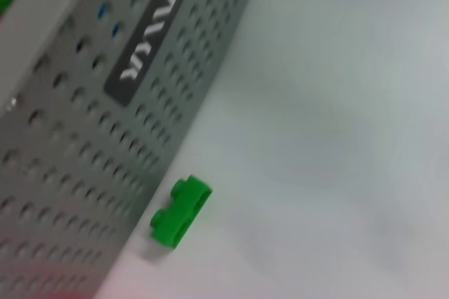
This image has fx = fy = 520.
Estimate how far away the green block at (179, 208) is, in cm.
21.5
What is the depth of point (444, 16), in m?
0.271
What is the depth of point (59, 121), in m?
0.131
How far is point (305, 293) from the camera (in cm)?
23.1
